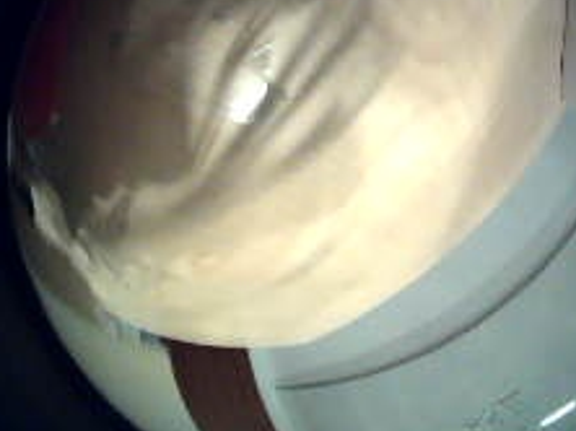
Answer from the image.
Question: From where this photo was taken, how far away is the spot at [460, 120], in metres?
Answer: 0.06

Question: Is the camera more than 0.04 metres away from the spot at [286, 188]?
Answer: yes

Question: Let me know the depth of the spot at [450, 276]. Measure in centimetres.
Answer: 51

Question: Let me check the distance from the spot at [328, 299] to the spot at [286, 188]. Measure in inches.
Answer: 6

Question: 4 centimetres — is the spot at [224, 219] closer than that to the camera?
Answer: no

